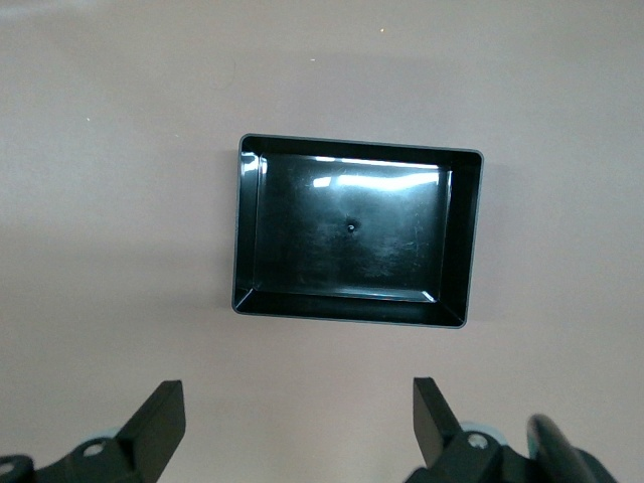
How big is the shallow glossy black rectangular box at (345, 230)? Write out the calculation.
True size ≈ 33.7 cm
Endpoints: (238, 223), (473, 239)
Size in pixels = √((473 − 238)² + (239 − 223)²) = 236 px
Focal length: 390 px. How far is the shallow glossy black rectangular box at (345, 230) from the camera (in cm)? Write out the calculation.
Depth = focal length × true size ÷ size in pixels = 390 × 33.7 ÷ 236 = 55.7 cm
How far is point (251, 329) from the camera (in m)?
0.63
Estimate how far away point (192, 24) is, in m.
0.59
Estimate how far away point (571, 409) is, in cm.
63.8
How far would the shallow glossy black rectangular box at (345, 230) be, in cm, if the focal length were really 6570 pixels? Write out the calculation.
Depth = focal length × true size ÷ size in pixels = 6570 × 33.7 ÷ 236 = 938.2 cm
